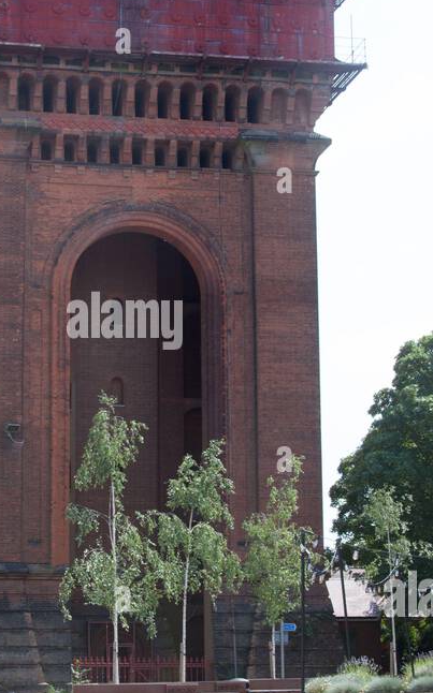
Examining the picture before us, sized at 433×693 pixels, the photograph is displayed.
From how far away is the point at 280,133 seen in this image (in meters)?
51.3

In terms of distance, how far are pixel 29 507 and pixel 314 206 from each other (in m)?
14.2

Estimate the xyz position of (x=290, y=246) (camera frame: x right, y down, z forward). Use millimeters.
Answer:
(2488, -3383, 50811)

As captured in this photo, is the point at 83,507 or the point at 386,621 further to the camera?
the point at 386,621

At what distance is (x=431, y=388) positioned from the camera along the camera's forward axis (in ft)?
171

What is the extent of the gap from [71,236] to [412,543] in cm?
1486

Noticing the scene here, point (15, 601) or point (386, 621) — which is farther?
point (386, 621)

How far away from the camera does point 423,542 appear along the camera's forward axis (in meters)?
47.3

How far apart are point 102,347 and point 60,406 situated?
6.04 m

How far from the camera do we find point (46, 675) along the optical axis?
4437cm

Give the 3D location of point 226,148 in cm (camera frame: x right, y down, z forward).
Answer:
(32, -678, 5152)

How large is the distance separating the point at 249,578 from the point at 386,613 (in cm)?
764

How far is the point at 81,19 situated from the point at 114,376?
40.8ft

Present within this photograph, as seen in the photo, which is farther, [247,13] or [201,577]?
[247,13]

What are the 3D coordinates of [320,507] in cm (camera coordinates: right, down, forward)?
(332, 517, 4809)

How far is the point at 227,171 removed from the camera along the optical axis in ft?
168

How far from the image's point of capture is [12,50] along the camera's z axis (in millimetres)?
48911

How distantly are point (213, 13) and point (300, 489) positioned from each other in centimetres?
1678

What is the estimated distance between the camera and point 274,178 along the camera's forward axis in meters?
51.1

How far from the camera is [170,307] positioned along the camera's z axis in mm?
53936

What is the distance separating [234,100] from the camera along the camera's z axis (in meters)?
51.5
